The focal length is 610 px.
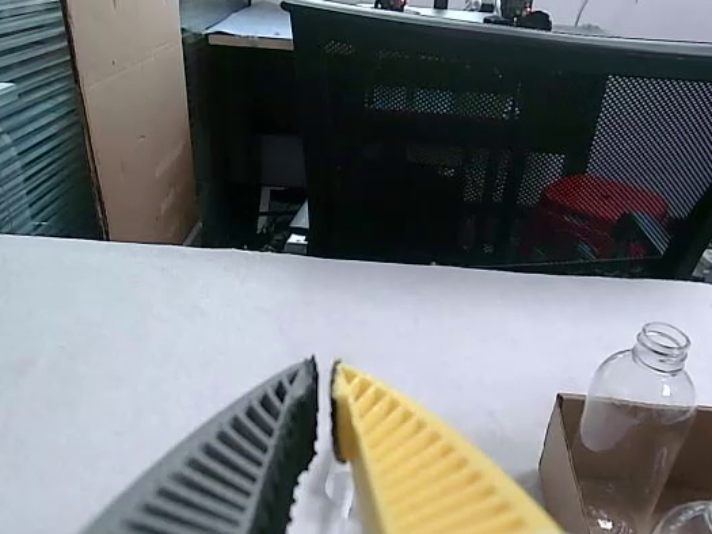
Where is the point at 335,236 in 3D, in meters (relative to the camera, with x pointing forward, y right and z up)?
(0.820, -0.027, 0.041)

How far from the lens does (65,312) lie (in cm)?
49.4

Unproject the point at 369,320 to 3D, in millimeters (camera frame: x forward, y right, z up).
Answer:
(496, 11, -43)

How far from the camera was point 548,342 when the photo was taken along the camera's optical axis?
0.480 m

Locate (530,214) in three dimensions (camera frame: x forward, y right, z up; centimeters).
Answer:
(76.4, 22.0, 6.6)

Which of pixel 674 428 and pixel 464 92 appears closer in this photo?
pixel 674 428

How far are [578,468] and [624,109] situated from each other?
19.07 inches

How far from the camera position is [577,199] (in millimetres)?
750

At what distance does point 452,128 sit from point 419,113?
0.043m

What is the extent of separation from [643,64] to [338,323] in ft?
1.340

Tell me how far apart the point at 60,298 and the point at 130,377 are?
0.426 feet

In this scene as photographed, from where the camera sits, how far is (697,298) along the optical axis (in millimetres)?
539

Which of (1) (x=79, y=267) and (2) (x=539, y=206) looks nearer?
(1) (x=79, y=267)

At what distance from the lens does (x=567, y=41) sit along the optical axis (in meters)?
0.604

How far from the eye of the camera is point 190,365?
0.442 meters

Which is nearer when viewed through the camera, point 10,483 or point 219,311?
point 10,483

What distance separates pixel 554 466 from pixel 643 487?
0.146 feet

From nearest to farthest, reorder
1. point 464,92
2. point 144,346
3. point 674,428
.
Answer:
point 674,428 → point 144,346 → point 464,92

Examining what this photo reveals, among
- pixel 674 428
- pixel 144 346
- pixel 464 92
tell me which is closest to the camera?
pixel 674 428

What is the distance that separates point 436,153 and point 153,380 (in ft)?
1.466

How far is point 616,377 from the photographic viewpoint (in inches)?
11.23

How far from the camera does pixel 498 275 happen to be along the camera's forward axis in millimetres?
563

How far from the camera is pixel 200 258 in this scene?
57.2cm
